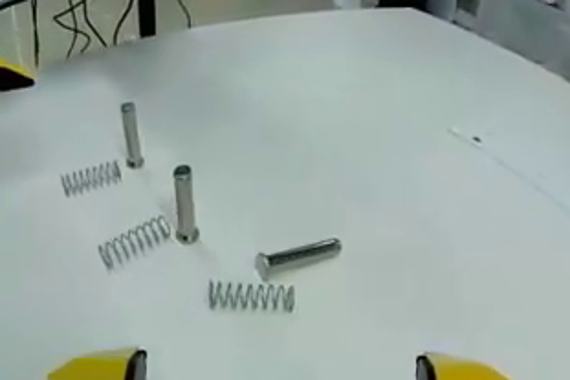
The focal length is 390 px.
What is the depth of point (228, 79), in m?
0.475
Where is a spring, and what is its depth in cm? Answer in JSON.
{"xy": [241, 296], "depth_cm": 23.7}
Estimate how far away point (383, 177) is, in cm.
34.7
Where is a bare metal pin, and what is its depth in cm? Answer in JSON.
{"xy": [134, 162], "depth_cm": 32.4}
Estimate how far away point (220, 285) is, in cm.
24.0
